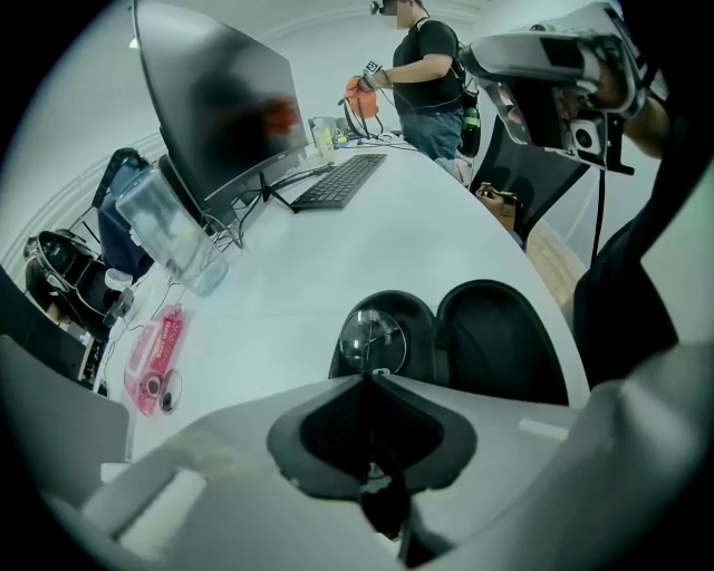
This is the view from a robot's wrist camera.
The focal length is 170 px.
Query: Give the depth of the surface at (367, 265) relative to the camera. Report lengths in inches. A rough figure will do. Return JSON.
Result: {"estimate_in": 8}
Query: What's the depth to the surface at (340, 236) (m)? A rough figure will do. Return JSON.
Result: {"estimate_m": 0.25}
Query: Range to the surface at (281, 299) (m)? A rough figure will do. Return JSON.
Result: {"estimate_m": 0.20}
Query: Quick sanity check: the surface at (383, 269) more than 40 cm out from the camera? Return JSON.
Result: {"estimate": false}
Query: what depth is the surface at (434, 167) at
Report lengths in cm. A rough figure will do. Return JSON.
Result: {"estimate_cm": 40}
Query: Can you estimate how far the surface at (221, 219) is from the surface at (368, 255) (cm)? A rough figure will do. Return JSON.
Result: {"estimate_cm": 39}
